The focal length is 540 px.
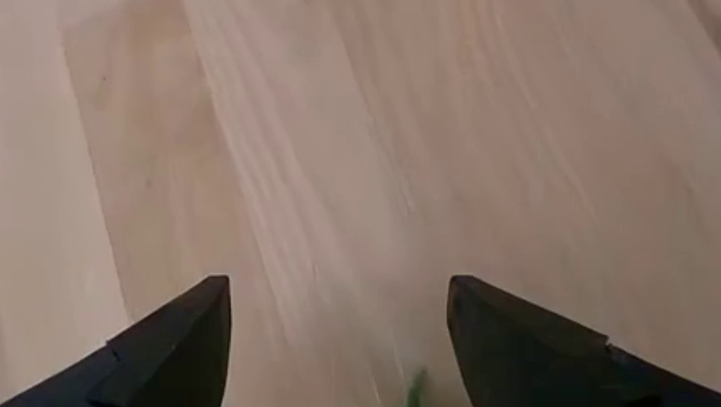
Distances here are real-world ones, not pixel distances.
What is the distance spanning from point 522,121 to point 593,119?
0.061 feet

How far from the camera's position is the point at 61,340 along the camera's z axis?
0.17 meters

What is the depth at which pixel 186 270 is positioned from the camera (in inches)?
6.49

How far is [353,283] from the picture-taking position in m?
0.16

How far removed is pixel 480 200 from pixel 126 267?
0.11 metres

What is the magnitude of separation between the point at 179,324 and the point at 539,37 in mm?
135

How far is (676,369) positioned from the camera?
0.14 meters

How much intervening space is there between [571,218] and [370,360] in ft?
0.22

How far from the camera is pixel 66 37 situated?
0.617ft

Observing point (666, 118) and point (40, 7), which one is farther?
point (40, 7)

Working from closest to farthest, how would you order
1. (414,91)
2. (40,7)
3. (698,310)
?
1. (698,310)
2. (414,91)
3. (40,7)

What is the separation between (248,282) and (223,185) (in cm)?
3.2

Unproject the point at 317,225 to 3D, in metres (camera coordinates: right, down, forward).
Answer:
(-0.013, 0.007, 0.163)

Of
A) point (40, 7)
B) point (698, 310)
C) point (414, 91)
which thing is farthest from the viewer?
point (40, 7)

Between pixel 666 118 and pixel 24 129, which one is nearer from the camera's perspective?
pixel 666 118

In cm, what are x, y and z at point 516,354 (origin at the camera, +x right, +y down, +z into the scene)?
(2.3, 2.2, 8.3)

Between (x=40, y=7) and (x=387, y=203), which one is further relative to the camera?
(x=40, y=7)

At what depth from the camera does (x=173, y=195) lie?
0.559 ft

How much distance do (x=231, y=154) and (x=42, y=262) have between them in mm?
75

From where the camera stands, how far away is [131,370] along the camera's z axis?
64 millimetres

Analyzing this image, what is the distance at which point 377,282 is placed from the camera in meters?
0.16

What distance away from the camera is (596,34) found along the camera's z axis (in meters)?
0.16

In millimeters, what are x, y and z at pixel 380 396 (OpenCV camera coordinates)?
(5, 53, 151)
